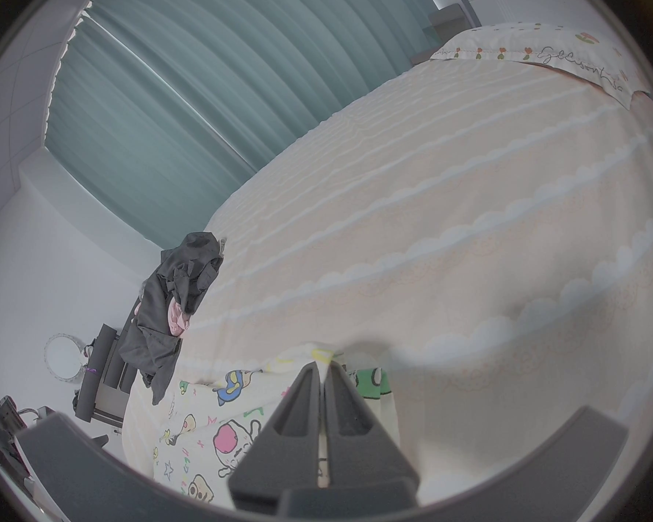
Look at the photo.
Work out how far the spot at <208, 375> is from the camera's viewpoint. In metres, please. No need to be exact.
0.21 metres
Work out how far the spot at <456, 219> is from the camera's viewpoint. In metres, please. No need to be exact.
0.13 metres
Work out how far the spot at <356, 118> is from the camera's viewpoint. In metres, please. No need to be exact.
0.49 metres
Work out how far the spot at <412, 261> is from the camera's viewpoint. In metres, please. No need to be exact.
0.14 metres
